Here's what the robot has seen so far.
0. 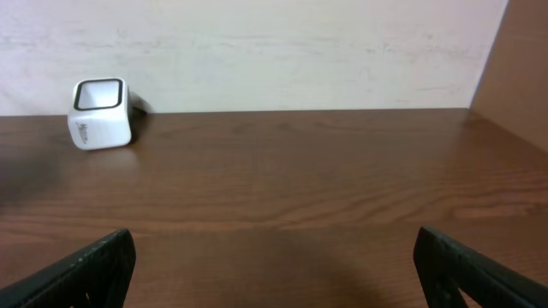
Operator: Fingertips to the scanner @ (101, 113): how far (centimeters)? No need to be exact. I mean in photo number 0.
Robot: 44 centimetres
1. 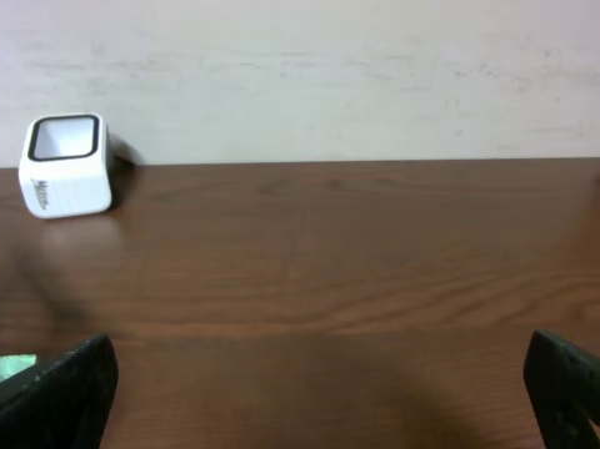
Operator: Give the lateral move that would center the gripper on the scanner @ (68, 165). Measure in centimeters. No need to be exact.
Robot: Left by 27 centimetres
